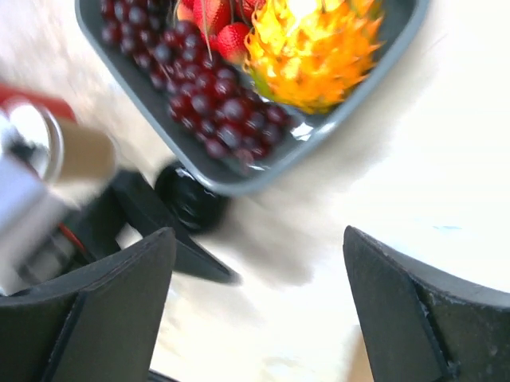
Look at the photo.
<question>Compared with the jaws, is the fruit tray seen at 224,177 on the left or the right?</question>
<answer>left</answer>
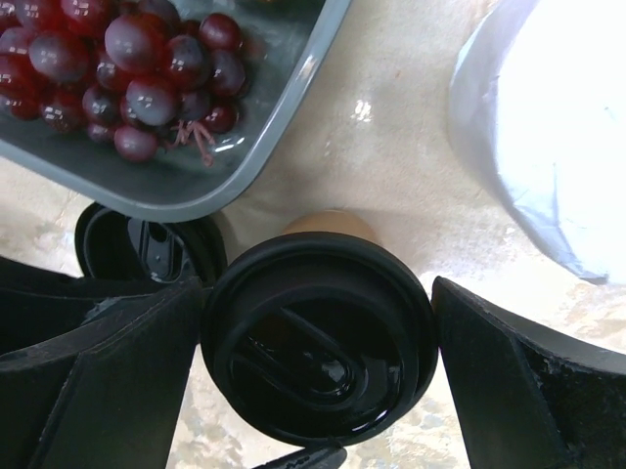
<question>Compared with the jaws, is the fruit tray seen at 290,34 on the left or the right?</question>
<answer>left</answer>
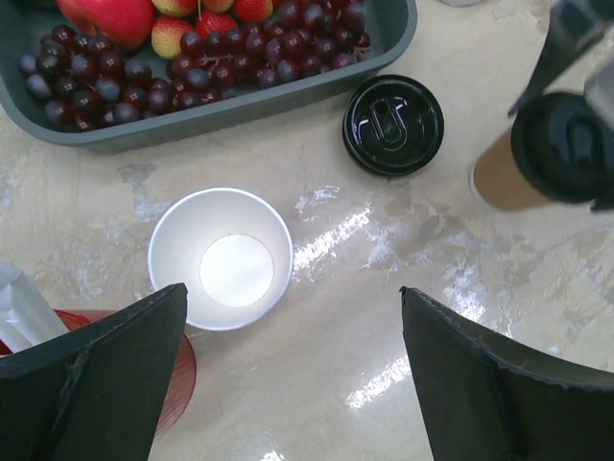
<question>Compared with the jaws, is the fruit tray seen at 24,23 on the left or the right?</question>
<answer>left</answer>
